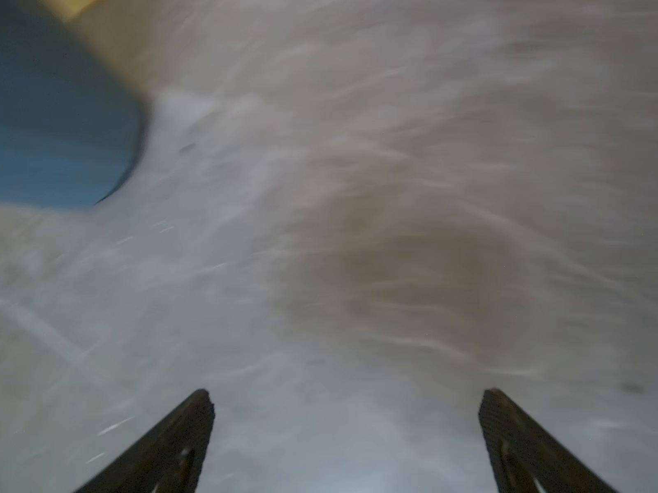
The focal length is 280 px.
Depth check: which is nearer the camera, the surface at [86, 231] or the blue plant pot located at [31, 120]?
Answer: blue plant pot located at [31, 120]
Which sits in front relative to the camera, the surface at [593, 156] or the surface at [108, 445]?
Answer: surface at [593, 156]
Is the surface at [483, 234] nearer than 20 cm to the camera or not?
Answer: yes
